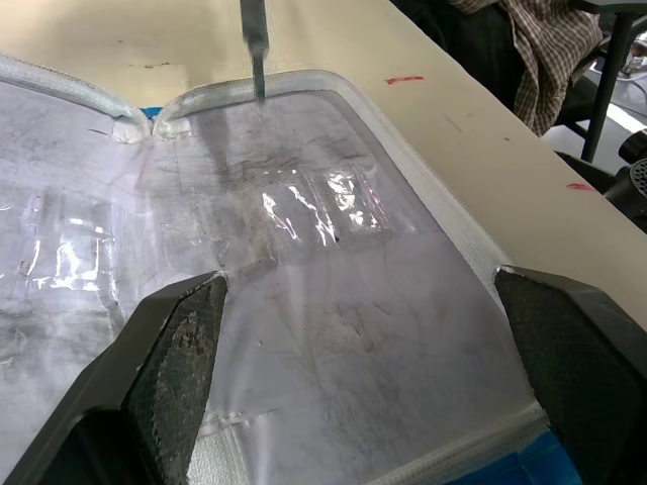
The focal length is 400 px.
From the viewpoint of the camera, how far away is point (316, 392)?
0.089 meters

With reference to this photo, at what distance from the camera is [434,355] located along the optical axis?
0.305ft

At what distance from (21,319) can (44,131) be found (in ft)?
0.227

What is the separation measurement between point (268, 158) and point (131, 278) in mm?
61

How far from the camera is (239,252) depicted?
0.367ft

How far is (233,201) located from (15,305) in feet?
0.199

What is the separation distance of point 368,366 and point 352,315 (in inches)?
0.54

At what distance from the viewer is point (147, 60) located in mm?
208

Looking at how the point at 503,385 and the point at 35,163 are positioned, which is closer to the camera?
the point at 503,385

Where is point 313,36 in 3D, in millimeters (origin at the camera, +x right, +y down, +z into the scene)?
(-7, -122, 237)

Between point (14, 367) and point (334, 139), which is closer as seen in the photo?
point (14, 367)

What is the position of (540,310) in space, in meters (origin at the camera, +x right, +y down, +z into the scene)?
(0.045, 0.014, 0.082)

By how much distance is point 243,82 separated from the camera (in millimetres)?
169

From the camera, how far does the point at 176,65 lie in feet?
0.669

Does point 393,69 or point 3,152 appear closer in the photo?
point 3,152

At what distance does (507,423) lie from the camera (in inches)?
3.20

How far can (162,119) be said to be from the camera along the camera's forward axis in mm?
152

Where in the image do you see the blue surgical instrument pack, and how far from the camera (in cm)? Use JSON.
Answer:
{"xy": [303, 333], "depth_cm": 9.8}
